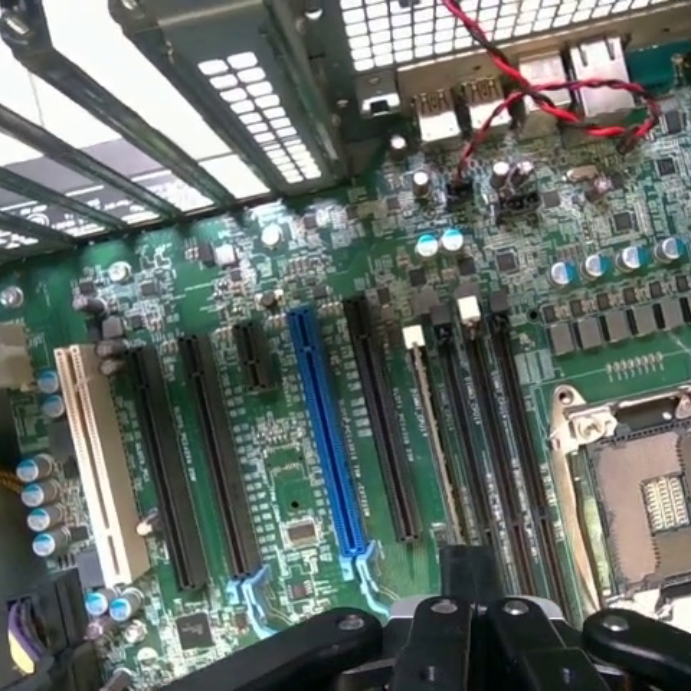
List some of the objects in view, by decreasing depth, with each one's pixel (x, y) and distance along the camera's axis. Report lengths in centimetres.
- black memory slot: [474, 346], 20.6 cm
- black memory slot: [163, 455], 20.4 cm
- blue expansion slot: [303, 321], 20.4 cm
- cylindrical capacitor: [91, 305], 20.3 cm
- cylindrical capacitor: [671, 249], 20.3 cm
- cylindrical capacitor: [593, 267], 20.3 cm
- black memory slot: [369, 354], 20.2 cm
- cylindrical capacitor: [124, 606], 20.2 cm
- cylindrical capacitor: [29, 470], 20.1 cm
- cylindrical capacitor: [36, 494], 20.1 cm
- cylindrical capacitor: [43, 518], 20.1 cm
- cylindrical capacitor: [48, 544], 20.1 cm
- black memory slot: [196, 353], 20.1 cm
- cylindrical capacitor: [500, 174], 20.0 cm
- cylindrical capacitor: [421, 180], 20.0 cm
- black memory slot: [500, 326], 19.9 cm
- white expansion slot: [91, 412], 19.5 cm

